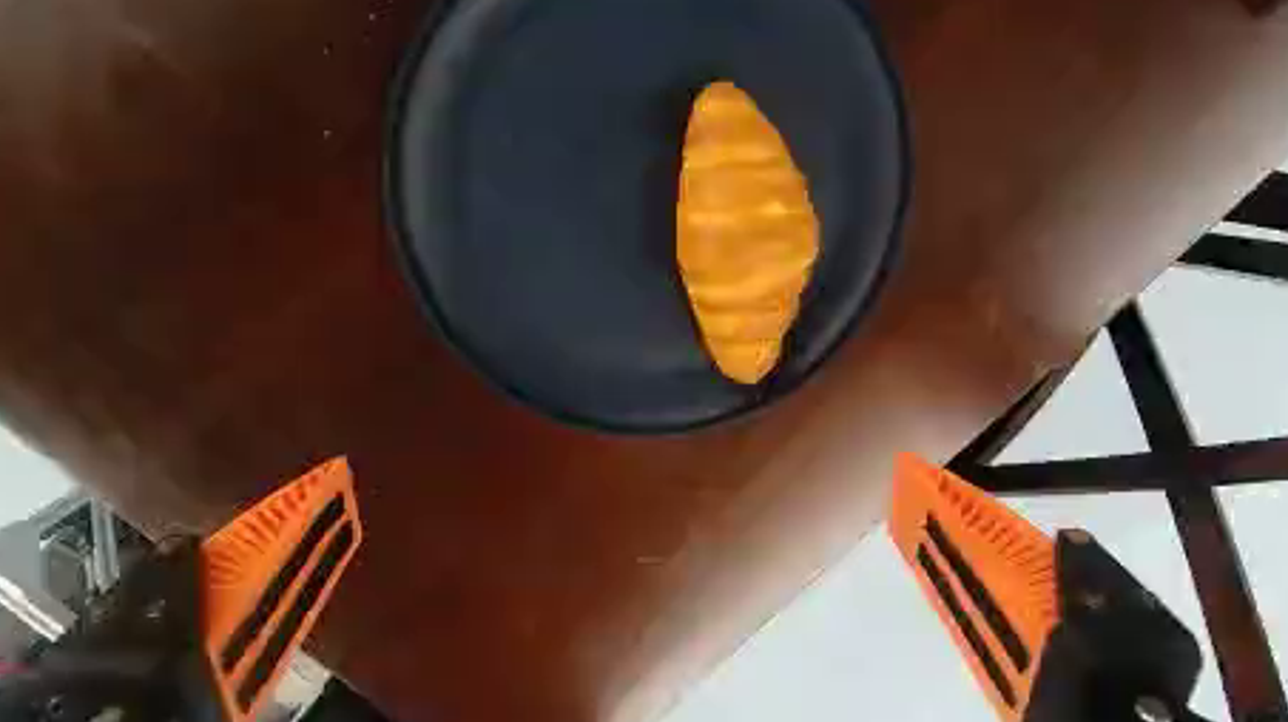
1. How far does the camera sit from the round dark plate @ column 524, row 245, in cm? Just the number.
34.8
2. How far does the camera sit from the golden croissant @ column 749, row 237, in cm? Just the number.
31.0
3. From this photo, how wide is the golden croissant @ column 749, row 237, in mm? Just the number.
66
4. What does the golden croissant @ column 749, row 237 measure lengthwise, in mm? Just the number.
138
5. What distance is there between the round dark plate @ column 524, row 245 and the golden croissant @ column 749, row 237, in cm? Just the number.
11.5
